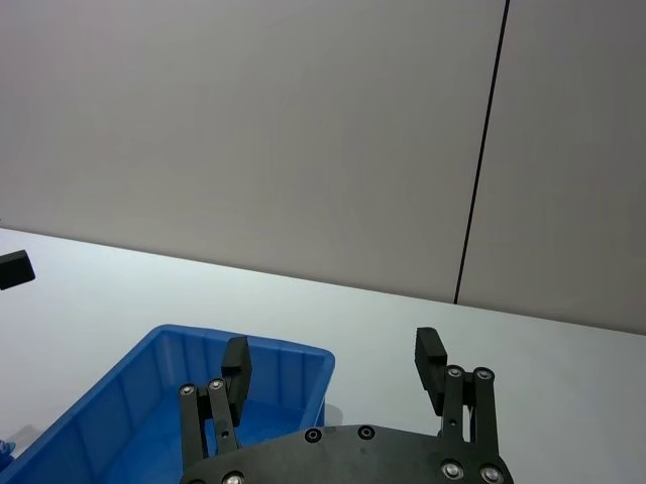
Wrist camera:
* **pixel (x=427, y=363)/pixel (x=106, y=152) closer to camera:** Pixel (x=427, y=363)
* **depth to pixel (x=263, y=53):** 0.524 m
* **pixel (x=78, y=391) depth estimate:** 0.406 m
* **pixel (x=488, y=425)-to-pixel (x=197, y=235) depth gap:** 0.540 m
* **pixel (x=577, y=404) camera distance:** 0.397 m
* **est. distance pixel (x=78, y=391) to pixel (x=263, y=53):** 0.456 m
* **3D distance between pixel (x=197, y=235) and pixel (x=106, y=152):** 0.203 m
